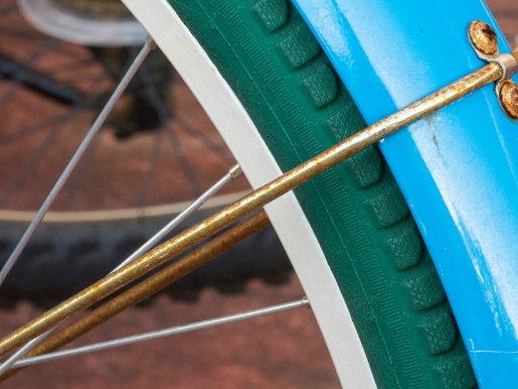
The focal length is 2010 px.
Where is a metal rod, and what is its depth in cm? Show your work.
Position in the image: (167, 331)
Opposite edges: (16, 364), (309, 302)
Span in pixels = √((309 - 16)² + (364 - 302)²) = 299 px
Real span ≈ 11.0 cm
Distance = focal length × real span / span in pixels = 2010 × 11.0 / 299 = 73.9 cm
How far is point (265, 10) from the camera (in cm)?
71.2
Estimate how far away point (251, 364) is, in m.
1.055
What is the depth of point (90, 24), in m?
1.119
